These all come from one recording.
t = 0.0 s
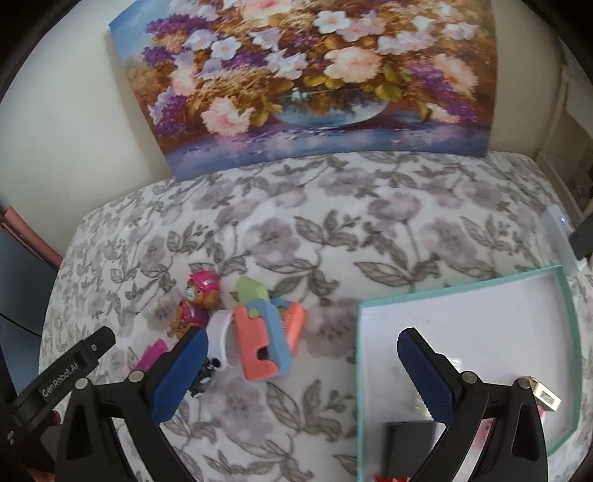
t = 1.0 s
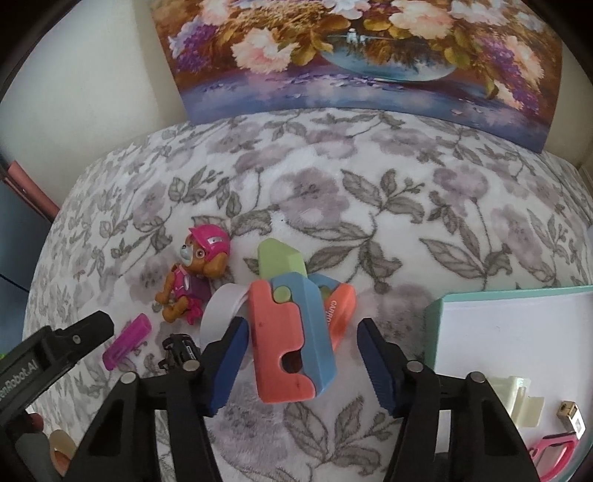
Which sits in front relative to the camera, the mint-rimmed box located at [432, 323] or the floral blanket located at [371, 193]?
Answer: the mint-rimmed box
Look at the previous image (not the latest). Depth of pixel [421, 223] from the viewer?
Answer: around 245 mm
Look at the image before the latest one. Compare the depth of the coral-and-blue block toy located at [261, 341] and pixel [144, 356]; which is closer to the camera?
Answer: the coral-and-blue block toy located at [261, 341]
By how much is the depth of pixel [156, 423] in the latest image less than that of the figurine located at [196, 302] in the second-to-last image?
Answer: 95 mm
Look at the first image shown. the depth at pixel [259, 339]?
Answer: around 178 mm
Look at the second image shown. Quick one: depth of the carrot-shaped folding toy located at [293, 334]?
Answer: around 111 mm
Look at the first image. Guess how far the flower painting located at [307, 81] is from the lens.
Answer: around 244 mm
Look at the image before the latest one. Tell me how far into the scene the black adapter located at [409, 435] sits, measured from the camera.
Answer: around 123 mm
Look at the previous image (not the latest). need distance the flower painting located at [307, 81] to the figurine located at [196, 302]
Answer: around 318 mm
